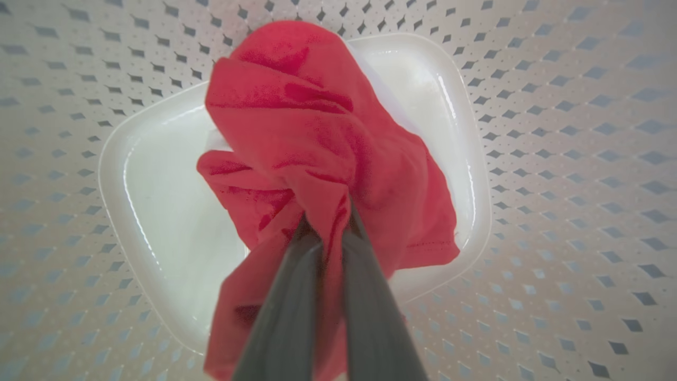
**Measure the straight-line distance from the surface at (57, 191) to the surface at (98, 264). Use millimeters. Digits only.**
46

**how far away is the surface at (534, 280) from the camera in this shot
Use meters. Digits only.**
0.16

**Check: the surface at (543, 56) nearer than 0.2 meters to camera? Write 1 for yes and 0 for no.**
1

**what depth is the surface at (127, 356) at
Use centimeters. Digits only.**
14

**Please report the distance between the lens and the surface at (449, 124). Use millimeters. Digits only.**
190

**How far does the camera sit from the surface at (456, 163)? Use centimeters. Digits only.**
20

